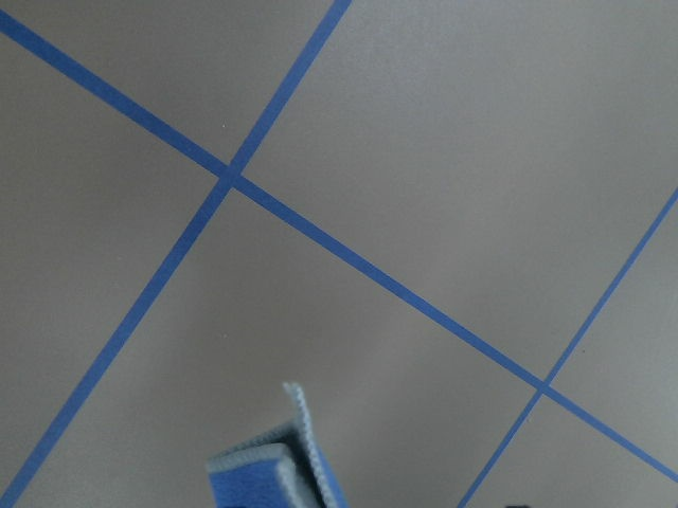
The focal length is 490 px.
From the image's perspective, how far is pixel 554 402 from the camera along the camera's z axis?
1.755 feet

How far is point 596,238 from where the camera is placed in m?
0.490

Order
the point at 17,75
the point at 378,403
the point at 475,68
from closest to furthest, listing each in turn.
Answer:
the point at 17,75, the point at 475,68, the point at 378,403

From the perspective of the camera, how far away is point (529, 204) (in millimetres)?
444

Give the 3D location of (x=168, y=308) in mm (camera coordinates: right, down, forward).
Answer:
(-119, 36, 343)

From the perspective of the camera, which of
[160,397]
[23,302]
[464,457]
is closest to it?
[23,302]

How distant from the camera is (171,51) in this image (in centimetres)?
30.0

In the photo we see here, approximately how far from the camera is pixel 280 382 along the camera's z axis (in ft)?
1.292

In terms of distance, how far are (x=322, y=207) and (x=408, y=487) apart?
29.7cm

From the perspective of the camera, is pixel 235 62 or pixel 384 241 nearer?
pixel 235 62

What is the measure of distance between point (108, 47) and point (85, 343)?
0.617 ft

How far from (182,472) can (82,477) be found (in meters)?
0.070

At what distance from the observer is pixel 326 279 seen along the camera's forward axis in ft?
1.262

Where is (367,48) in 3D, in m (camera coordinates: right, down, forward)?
(0.019, -0.147, 0.347)

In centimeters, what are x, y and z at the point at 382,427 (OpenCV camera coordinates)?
(3.9, 15.5, 44.8)

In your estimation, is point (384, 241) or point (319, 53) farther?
point (384, 241)

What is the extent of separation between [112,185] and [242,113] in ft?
0.308

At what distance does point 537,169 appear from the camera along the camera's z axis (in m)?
0.437

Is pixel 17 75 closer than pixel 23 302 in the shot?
Yes

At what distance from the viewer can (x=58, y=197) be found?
11.73 inches

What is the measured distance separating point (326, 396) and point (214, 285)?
0.459 feet

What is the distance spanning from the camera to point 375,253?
0.396 m

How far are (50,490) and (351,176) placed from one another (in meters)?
0.311
